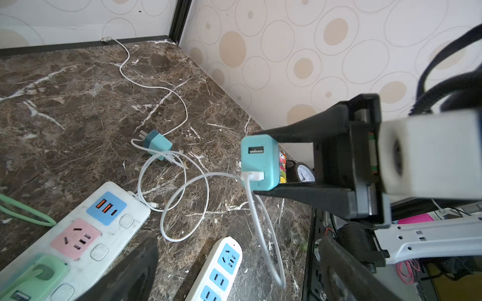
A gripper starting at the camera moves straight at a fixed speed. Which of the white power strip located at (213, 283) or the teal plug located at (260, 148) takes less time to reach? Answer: the teal plug
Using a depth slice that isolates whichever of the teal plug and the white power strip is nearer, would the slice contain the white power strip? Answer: no
